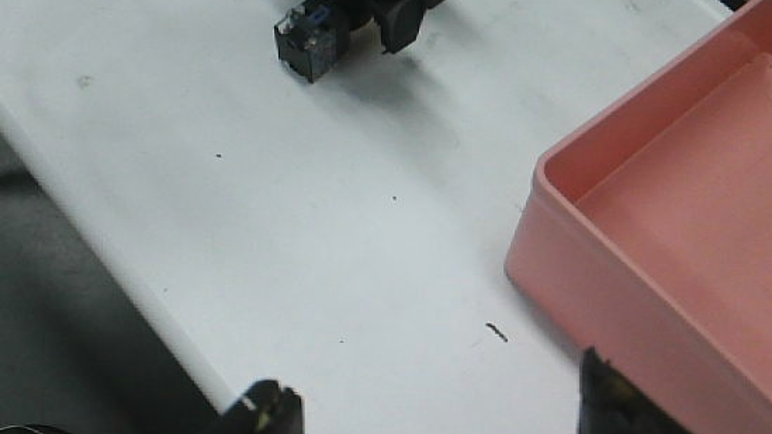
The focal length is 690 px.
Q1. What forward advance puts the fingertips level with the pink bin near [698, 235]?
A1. 31 cm

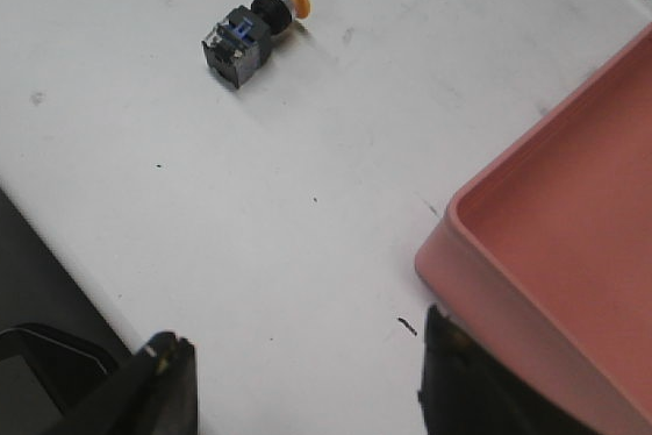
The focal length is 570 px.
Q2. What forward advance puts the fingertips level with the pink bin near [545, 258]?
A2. 25 cm

